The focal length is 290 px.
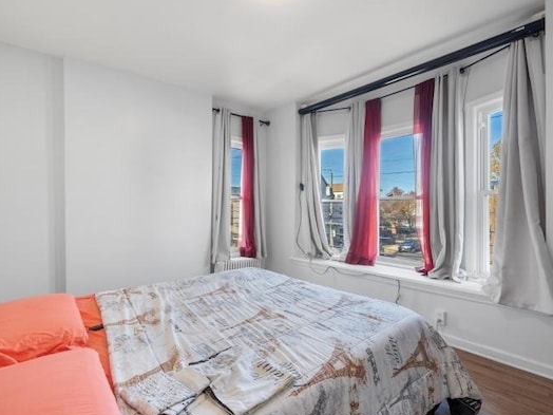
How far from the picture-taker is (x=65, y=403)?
0.76 m

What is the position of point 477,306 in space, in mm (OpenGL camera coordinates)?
(1699, -840, -2496)

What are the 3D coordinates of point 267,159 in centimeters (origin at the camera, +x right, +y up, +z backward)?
(-15, 75, -450)

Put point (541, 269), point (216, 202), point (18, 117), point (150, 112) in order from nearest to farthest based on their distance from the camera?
1. point (541, 269)
2. point (18, 117)
3. point (150, 112)
4. point (216, 202)

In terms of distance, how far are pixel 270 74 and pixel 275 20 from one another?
3.14 feet

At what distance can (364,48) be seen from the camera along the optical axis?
2.68m

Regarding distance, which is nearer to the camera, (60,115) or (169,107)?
(60,115)

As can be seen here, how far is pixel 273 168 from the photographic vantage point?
4.39 m

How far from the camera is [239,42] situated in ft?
8.35

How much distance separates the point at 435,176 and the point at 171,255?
300 cm

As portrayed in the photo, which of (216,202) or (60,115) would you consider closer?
(60,115)

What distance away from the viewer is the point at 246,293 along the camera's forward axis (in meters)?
2.18

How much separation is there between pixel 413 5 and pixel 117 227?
3297mm

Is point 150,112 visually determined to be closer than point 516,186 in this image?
No

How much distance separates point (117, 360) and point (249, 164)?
129 inches

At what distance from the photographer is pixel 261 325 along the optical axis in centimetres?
161

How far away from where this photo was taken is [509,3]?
2.14m

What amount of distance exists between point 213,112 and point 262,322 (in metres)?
3.06

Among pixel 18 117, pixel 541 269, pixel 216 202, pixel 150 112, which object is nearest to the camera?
pixel 541 269

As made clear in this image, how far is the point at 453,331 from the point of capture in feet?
8.64

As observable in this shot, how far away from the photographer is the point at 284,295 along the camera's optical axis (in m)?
2.13

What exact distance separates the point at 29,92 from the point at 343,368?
341cm

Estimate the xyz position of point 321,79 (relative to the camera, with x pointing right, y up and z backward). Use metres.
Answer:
(0.52, 1.49, -3.35)
